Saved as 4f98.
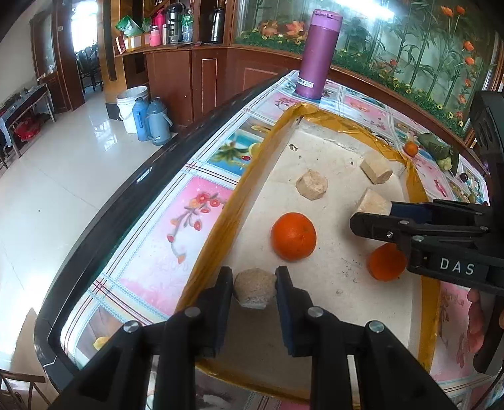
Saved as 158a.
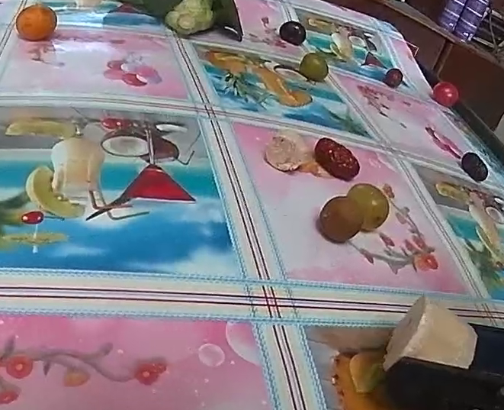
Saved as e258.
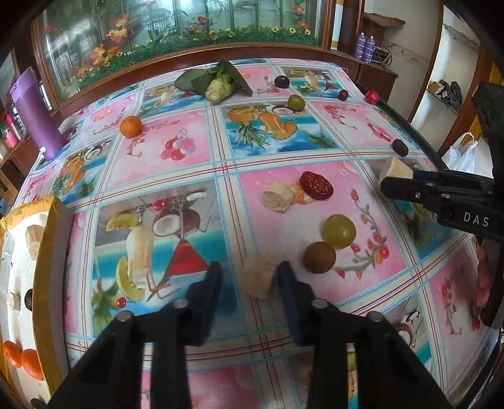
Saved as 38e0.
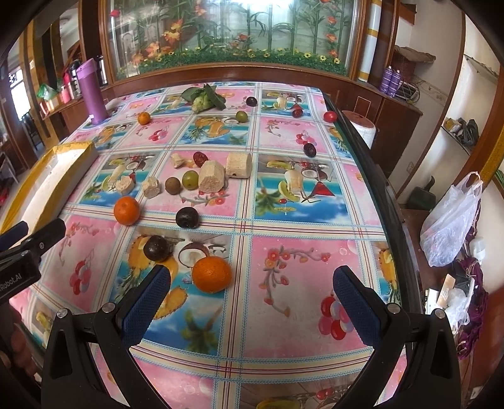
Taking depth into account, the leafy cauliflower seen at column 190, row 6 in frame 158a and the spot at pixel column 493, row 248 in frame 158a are 30.8 cm apart.
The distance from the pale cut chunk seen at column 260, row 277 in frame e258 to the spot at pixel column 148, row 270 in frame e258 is 8.1 cm.
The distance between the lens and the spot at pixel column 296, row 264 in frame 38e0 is 18.6 cm.
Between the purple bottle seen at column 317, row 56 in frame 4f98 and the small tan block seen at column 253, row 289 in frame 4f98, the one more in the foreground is the small tan block.
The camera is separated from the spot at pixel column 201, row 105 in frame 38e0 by 38.4 cm.
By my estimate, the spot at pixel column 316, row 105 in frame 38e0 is 43.8 cm from the camera.
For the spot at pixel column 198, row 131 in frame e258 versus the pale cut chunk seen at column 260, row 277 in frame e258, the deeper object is the spot at pixel column 198, row 131 in frame e258.
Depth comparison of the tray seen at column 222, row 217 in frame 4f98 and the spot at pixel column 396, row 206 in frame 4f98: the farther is the spot at pixel column 396, row 206 in frame 4f98.
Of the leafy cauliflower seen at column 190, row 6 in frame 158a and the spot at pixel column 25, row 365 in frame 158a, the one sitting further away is the leafy cauliflower seen at column 190, row 6 in frame 158a.
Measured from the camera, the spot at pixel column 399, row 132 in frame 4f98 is 39.0 cm away.
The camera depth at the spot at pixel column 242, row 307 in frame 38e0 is 15.8 cm.
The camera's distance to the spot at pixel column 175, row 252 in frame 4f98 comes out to 15.0 cm.
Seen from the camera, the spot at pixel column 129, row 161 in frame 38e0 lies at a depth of 28.5 cm.
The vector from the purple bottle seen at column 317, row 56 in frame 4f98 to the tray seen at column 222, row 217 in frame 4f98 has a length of 40.6 cm.
